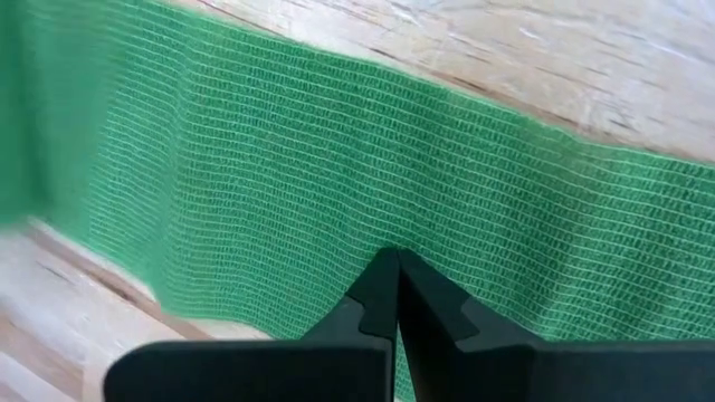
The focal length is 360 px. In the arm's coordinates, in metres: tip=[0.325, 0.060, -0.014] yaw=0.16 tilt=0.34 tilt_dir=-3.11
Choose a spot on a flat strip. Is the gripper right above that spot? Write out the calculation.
Flat strip: at (279, 168)
Where the gripper would land: (398, 264)
Error right in the picture ≈ -0.037 m
Error up in the picture ≈ 0.027 m
Picture right, in the arm's axes = (cos(yaw), sin(yaw)) = (cos(0.16), sin(0.16)) = (0.987, 0.159)
Picture up, in the arm's axes = (-sin(yaw), cos(yaw)) = (-0.159, 0.987)
Move = error right × picture right + error up × picture up = -0.037 × (0.987, 0.159) + 0.027 × (-0.159, 0.987) = (-0.041, 0.021) m
Goal = tip + move = (0.325, 0.060) + (-0.041, 0.021) = (0.284, 0.081) m
Length of the move = √((-0.041)² + 0.021²) = 0.046 m
Lined up (within 0.02 m)? 0.046 ≥ 0.02, so no
